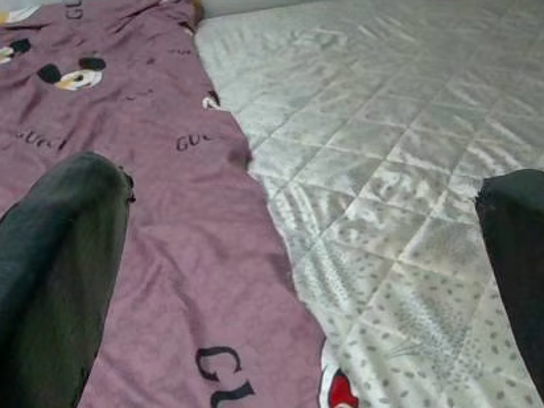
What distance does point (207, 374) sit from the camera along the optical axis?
48.3cm

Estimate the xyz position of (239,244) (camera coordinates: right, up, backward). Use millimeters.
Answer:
(-36, -45, -603)

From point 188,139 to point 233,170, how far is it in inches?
4.43

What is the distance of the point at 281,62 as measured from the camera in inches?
42.54

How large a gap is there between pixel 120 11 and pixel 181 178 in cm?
71.2

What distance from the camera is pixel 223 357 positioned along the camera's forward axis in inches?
19.48

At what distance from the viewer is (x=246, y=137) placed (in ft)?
2.747

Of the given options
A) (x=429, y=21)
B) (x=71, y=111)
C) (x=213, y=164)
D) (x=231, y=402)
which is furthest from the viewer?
(x=429, y=21)

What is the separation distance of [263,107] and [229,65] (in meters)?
0.217

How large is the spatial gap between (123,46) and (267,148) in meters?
0.520

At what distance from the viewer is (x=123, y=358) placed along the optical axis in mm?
506

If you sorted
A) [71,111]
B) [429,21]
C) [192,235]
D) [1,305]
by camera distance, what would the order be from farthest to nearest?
[429,21]
[71,111]
[192,235]
[1,305]

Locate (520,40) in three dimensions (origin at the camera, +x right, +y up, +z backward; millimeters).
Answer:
(509, 335, -1079)

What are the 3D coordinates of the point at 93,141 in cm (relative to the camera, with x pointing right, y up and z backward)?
(-28.8, 10.0, -85.2)

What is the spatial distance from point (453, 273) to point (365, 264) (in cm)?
9.4

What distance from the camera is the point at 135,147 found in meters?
0.824

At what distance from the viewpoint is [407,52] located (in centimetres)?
107.0

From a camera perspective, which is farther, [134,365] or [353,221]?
[353,221]

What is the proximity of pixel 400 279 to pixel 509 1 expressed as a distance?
0.983 m

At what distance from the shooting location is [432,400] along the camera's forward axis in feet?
1.563

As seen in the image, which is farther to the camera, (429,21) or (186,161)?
(429,21)

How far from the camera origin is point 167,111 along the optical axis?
0.896 metres

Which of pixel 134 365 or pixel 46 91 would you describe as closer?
pixel 134 365
